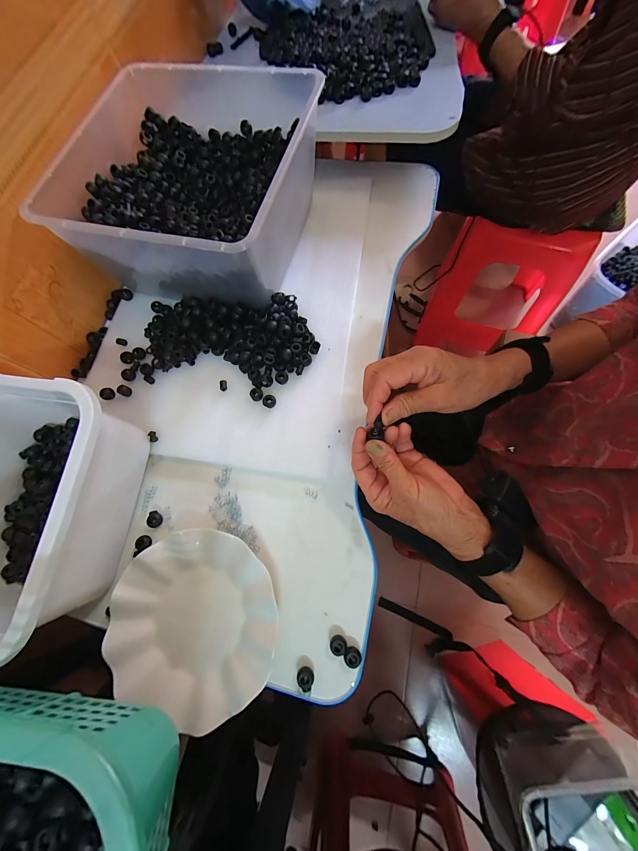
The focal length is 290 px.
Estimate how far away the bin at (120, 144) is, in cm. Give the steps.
Edges: (22, 205), (310, 205)
Actual size ≈ 40.7 cm
Apparent size = 310 − 22 = 288 px
Distance from the camera = focal length × actual size ÷ apparent size = 290 × 40.7 ÷ 288 = 41.0 cm
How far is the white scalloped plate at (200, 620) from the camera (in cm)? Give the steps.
Edges: (197, 528), (197, 737)
Actual size ≈ 22.8 cm
Apparent size = 737 − 528 = 209 px
Distance from the camera = focal length × actual size ÷ apparent size = 290 × 22.8 ÷ 209 = 31.6 cm
